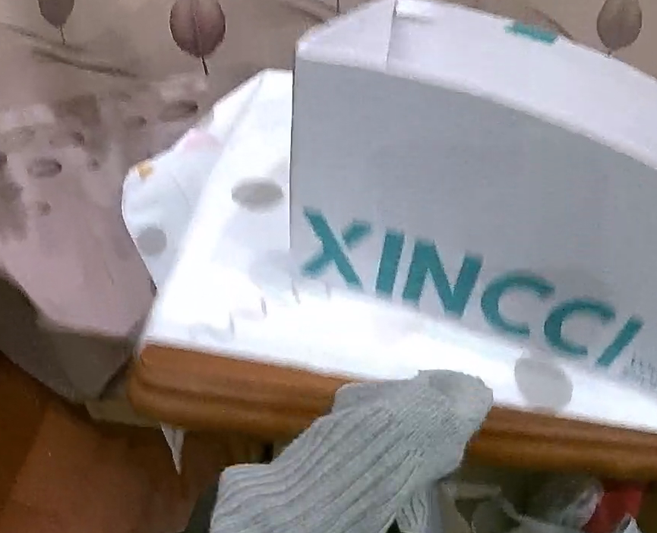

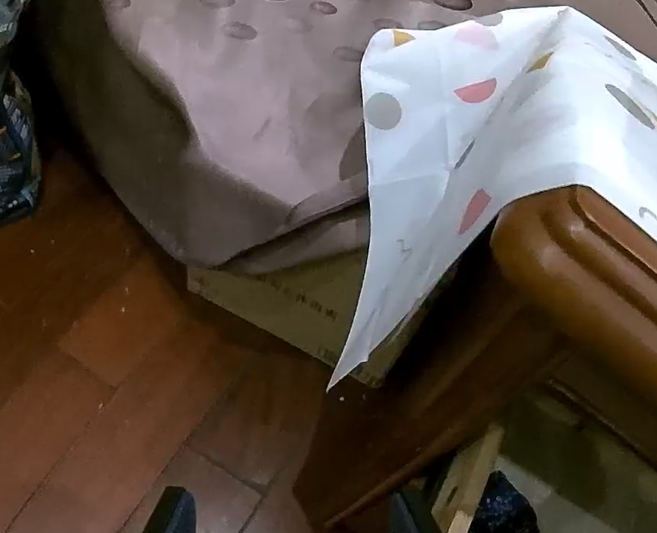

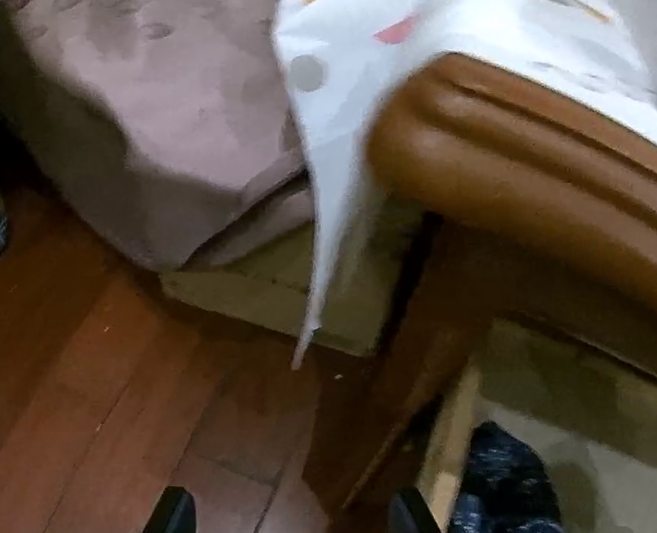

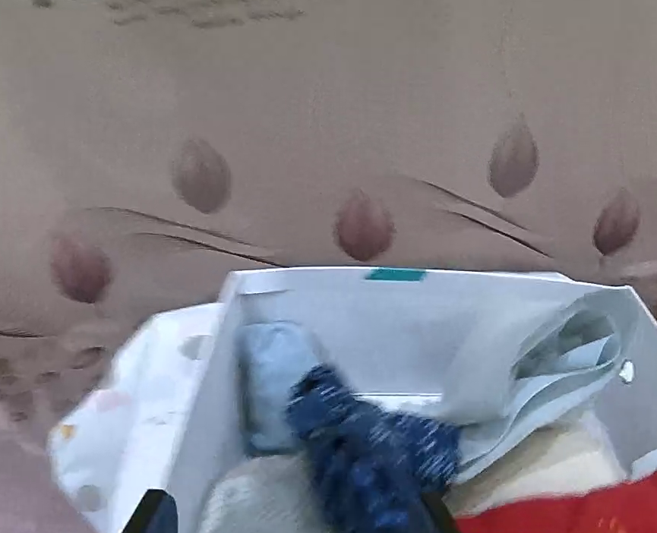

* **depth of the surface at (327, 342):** 0.334 metres.
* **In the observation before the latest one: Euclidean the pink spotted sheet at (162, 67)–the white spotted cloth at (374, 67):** 0.218 metres.
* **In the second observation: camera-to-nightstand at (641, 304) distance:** 0.104 metres.
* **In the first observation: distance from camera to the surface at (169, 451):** 0.669 metres.
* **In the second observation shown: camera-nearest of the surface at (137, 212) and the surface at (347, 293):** The surface at (347, 293).
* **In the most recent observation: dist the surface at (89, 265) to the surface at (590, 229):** 0.543 metres.
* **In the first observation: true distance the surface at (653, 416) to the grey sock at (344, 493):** 0.193 metres.
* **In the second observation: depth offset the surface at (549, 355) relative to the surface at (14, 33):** -0.312 metres.
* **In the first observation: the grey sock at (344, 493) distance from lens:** 0.094 metres.
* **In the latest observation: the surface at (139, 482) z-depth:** 0.281 metres.
